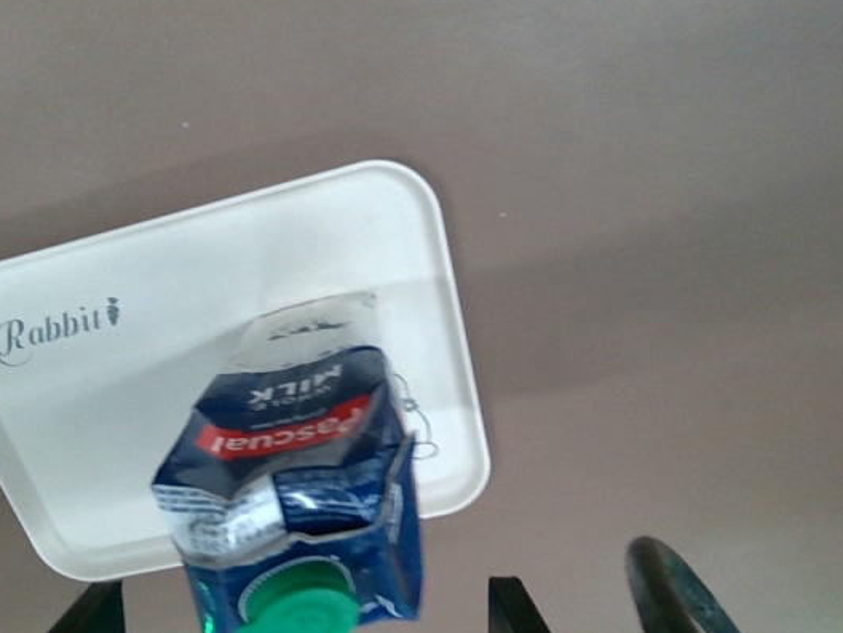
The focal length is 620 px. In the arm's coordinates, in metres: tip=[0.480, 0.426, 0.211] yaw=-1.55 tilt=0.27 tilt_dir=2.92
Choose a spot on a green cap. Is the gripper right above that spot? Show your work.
Green cap: pixel (292, 621)
Where the gripper would land: (306, 588)
Error right in the image ≈ -0.003 m
Error up in the image ≈ -0.007 m
Image right, in the arm's axes = (cos(yaw), sin(yaw)) = (cos(-1.55), sin(-1.55)) = (0.021, -1.000)
Image up, in the arm's axes = (-sin(yaw), cos(yaw)) = (1.000, 0.021)
Move = error right × image right + error up × image up = -0.003 × (0.021, -1.000) + (-0.007) × (1.000, 0.021) = (-0.007, 0.003) m
Goal = tip + move = (0.480, 0.426) + (-0.007, 0.003) = (0.473, 0.429) m
Length of the move = √((-0.007)² + 0.003²) = 0.008 m
Lined up (within 0.02 m)? 0.008 < 0.02, so yes
